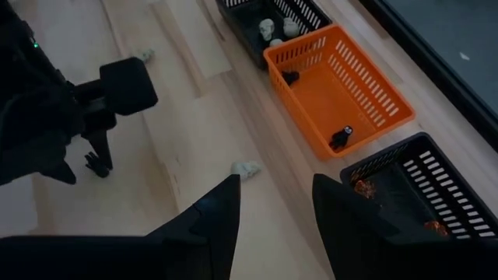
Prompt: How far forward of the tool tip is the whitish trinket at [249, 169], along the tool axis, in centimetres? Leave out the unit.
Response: 17.1

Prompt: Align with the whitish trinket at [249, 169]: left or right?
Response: left

